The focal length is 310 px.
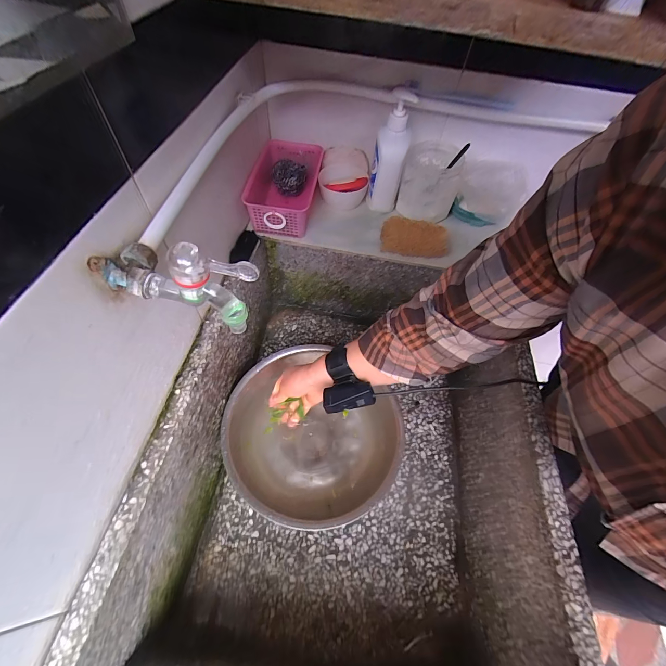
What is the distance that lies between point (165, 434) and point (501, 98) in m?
0.704

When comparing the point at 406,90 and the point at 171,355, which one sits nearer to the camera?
the point at 171,355

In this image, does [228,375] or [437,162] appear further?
[437,162]

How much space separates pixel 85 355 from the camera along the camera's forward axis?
0.261 meters

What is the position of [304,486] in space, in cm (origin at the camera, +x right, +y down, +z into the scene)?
(-4.7, 25.5, 51.9)

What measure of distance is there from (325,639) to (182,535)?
0.248 m

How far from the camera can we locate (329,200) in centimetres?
60.6

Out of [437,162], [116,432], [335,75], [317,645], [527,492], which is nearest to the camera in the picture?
[116,432]

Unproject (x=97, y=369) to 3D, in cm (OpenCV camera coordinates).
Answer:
(-20.9, 3.2, 27.7)

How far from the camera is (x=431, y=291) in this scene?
369 mm

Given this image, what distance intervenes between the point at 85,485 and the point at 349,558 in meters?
0.387

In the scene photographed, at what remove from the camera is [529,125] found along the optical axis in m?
0.528

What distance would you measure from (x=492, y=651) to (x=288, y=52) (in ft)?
2.894

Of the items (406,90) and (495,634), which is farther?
(406,90)

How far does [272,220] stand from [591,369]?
1.512 feet

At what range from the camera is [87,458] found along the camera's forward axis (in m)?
0.282

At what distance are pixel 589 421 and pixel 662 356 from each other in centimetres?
8.4

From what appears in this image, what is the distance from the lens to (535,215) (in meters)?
0.240

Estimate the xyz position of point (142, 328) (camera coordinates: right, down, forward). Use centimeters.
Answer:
(-19.9, -0.5, 32.7)

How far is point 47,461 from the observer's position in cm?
24.2

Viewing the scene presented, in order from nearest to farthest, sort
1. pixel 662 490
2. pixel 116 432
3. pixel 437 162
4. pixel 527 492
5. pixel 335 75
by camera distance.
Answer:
pixel 662 490 < pixel 116 432 < pixel 527 492 < pixel 335 75 < pixel 437 162

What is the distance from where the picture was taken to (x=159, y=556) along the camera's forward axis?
0.375m

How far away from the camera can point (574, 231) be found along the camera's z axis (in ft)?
0.699
